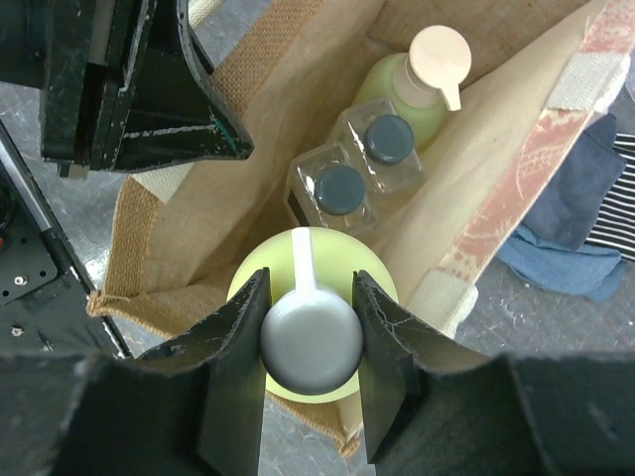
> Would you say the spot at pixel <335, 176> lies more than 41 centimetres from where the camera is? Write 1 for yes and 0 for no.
0
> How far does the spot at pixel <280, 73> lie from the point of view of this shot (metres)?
~0.232 metres
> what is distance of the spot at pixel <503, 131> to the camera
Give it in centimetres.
~25.0 centimetres
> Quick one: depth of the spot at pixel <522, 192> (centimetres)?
~22.0 centimetres
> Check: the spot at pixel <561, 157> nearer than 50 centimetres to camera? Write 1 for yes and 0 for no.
1
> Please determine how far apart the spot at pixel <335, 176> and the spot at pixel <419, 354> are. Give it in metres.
~0.214 metres
